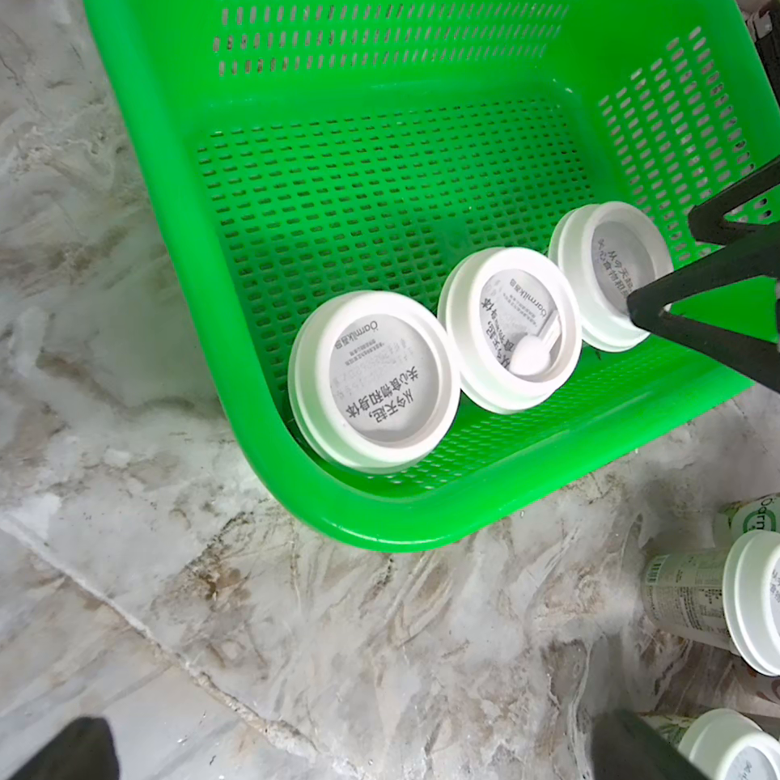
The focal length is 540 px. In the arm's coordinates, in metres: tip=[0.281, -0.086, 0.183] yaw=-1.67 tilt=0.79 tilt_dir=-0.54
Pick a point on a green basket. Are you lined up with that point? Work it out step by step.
Green basket: pixel (386, 93)
Going straight down, the gripper lands at: (205, 636)
Error right in the image ≈ 0.088 m
Error up in the image ≈ 0.293 m
Image right, in the arm's axes = (cos(yaw), sin(yaw)) = (cos(-1.67), sin(-1.67)) = (-0.099, -0.995)
Image up, in the arm's axes = (-sin(yaw), cos(yaw)) = (0.995, -0.099)
Move = error right * image right + error up * image up = 0.088 * (-0.099, -0.995) + 0.293 * (0.995, -0.099) = (0.283, -0.117) m
Goal = tip + move = (0.281, -0.086) + (0.283, -0.117) = (0.564, -0.203) m
Length of the move = sqrt(0.283^2 + (-0.117)^2) = 0.306 m
Lined up (within 0.02 m)? 0.306 >= 0.02, so no
